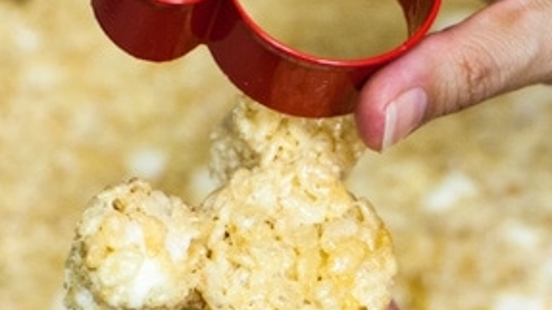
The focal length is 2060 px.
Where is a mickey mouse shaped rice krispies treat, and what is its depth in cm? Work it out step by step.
Pixel: (241, 249)
Edges: (64, 284), (383, 226)
Span in the image = sqrt((383 - 64)**2 + (284 - 226)**2) = 324 px
True span ~ 7.6 cm
Depth = focal length * true span / span in the image = 2060 * 7.6 / 324 = 48.3 cm
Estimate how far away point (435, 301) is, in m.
0.649
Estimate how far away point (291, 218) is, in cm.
48.7
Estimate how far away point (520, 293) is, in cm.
65.5
